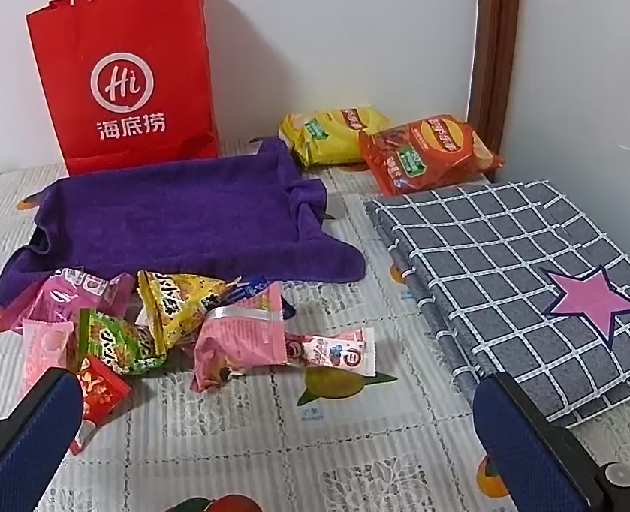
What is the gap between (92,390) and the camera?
0.333m

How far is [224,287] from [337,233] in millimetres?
208

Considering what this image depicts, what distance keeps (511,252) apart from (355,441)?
27.8 cm

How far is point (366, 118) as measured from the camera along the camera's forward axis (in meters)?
0.686

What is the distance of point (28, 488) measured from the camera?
74 mm

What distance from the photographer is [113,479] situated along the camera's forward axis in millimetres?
299

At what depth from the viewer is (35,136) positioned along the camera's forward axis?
25.59 inches

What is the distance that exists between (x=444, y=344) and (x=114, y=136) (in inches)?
19.44

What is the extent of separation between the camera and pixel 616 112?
50.4 centimetres

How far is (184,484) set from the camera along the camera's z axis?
30.4 centimetres

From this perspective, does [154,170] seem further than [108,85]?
Yes

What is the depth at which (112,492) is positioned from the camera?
0.291m

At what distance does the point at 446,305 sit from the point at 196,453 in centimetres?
25.1

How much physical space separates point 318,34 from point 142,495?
0.662m

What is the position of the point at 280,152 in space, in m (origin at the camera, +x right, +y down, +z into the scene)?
(-0.046, -0.141, 0.613)

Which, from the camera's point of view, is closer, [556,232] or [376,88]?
[556,232]

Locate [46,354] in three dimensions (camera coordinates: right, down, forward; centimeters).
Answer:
(-23.4, 8.9, 34.9)

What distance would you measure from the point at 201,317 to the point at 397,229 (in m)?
0.234

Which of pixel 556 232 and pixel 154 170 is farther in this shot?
pixel 154 170

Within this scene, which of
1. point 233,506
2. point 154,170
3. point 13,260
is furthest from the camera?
point 154,170

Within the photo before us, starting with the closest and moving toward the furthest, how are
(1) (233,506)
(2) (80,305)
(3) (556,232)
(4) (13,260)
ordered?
1. (1) (233,506)
2. (2) (80,305)
3. (4) (13,260)
4. (3) (556,232)

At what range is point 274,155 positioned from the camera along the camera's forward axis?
61.4cm

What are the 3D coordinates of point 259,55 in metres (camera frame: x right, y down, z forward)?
(-0.083, -0.314, 0.669)
